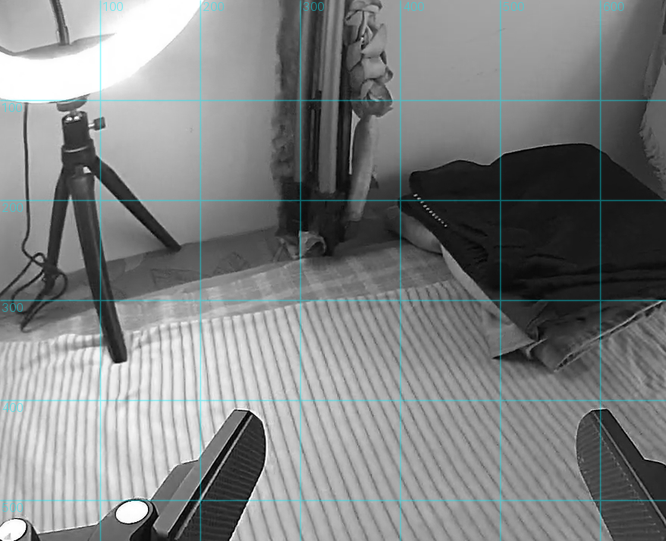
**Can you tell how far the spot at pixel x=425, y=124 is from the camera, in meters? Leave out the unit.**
0.509

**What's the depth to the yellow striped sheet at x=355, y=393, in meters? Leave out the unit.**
0.317

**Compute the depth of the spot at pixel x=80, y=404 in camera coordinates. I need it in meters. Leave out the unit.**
0.302

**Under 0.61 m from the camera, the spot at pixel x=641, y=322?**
Yes.

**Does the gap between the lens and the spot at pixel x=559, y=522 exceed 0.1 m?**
Yes.

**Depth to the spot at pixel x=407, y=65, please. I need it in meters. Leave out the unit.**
0.463

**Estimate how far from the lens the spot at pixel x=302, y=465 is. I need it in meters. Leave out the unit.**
0.271

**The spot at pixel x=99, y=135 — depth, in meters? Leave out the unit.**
0.383

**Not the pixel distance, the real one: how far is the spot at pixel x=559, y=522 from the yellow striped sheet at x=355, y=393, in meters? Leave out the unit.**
0.163

